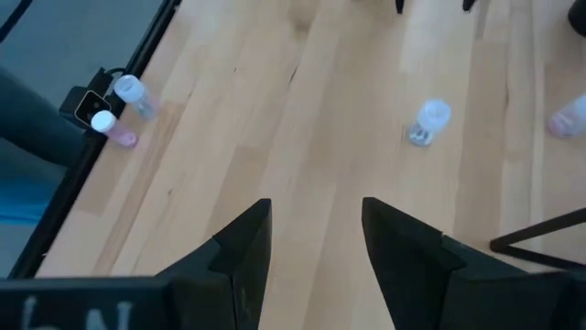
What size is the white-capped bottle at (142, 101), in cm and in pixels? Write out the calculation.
Real span ≈ 6.6 cm
Opposite edges: (119, 78), (156, 115)
Apparent span = √((156 - 119)² + (115 - 78)²) = 52 px
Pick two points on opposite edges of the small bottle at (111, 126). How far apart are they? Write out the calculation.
Real span ≈ 6.3 cm
Opposite edges: (93, 115), (137, 141)
Apparent span = √((137 - 93)² + (141 - 115)²) = 51 px
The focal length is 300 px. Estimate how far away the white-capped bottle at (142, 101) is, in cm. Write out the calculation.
Depth = focal length · real span / apparent span = 300 · 6.6 / 52 = 38.1 cm
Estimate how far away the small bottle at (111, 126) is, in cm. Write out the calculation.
Depth = focal length · real span / apparent span = 300 · 6.3 / 51 = 37.1 cm
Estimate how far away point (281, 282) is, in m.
0.334
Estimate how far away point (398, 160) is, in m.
0.373
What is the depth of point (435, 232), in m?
0.080
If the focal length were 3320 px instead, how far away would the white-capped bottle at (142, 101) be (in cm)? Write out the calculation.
Depth = focal length · real span / apparent span = 3320 · 6.6 / 52 = 421.4 cm
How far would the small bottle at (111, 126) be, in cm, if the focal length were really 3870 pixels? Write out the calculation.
Depth = focal length · real span / apparent span = 3870 · 6.3 / 51 = 478.1 cm
